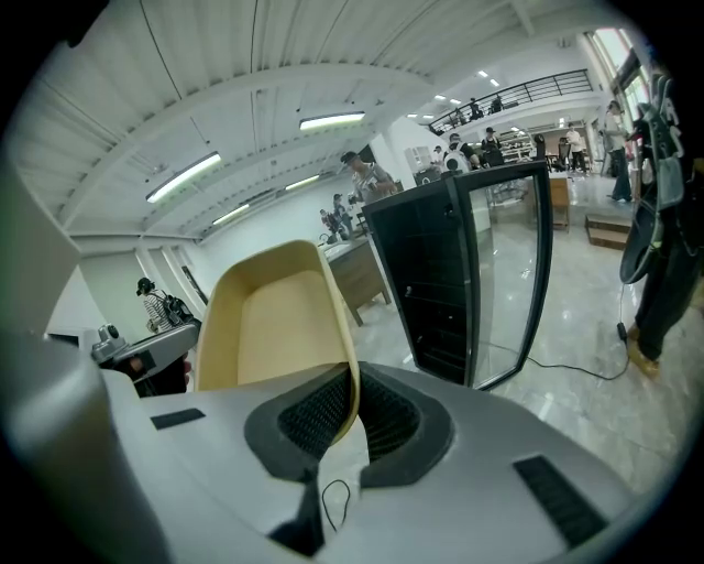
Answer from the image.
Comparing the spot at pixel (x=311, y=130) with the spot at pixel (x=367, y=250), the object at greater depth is the spot at pixel (x=311, y=130).
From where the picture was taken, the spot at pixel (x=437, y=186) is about 38 cm away.
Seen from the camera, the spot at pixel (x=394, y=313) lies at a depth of 164 cm.
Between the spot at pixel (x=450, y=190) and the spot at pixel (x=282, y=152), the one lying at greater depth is the spot at pixel (x=282, y=152).
